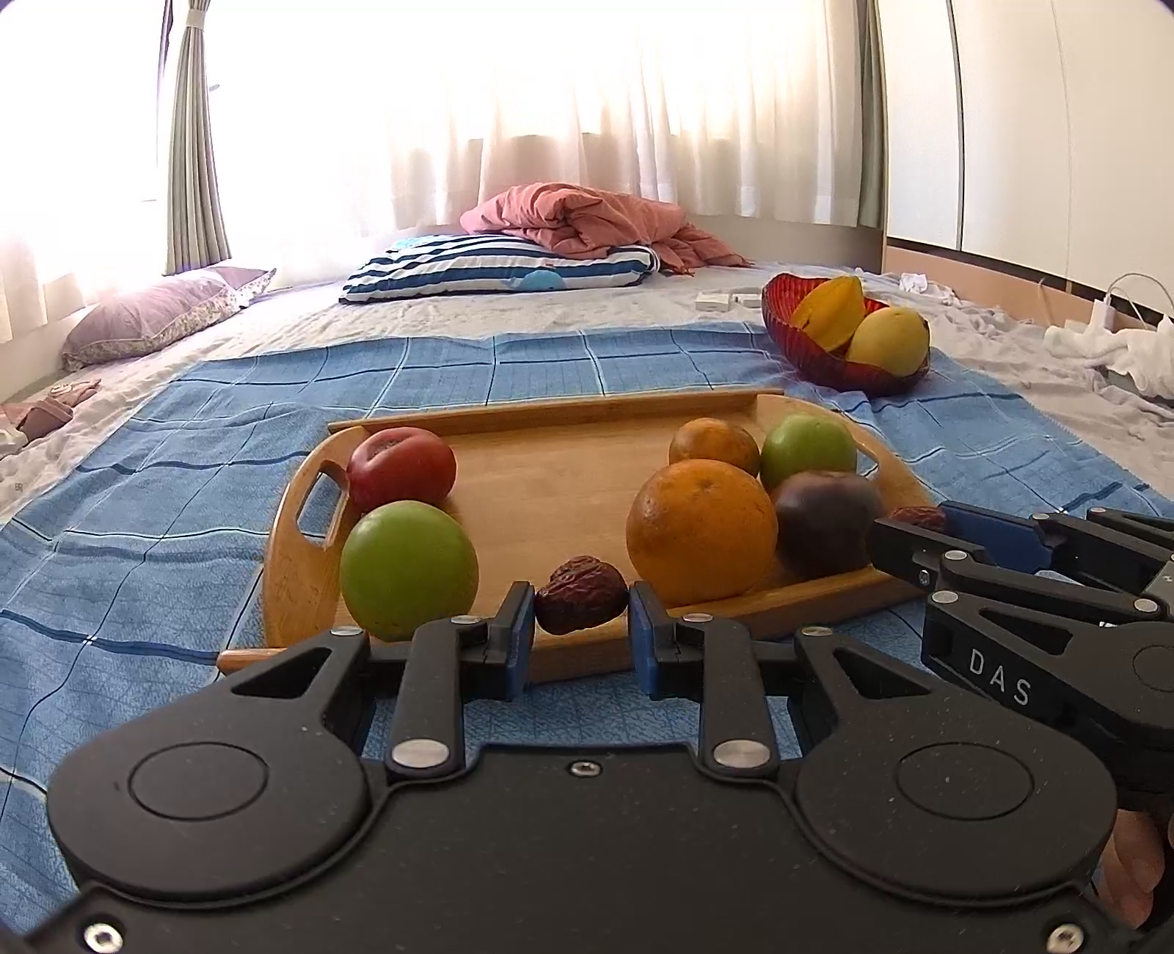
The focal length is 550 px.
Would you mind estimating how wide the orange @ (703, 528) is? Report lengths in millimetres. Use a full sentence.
The real width of the orange @ (703, 528) is roughly 65 mm.

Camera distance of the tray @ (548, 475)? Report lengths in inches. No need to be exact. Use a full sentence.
The depth of the tray @ (548, 475) is 14 in.

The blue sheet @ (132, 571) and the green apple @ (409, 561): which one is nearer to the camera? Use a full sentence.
Looking at the blue sheet @ (132, 571) and the green apple @ (409, 561), what sits nearer the lens is the green apple.

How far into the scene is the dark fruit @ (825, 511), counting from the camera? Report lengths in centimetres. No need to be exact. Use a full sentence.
From where the picture was taken, the dark fruit @ (825, 511) is about 24 cm away.

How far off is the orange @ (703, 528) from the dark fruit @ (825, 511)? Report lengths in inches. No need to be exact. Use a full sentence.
The dark fruit @ (825, 511) and the orange @ (703, 528) sit about 3 in from each other.

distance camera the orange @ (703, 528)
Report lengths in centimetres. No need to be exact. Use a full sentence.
The camera sees the orange @ (703, 528) at a depth of 22 cm.

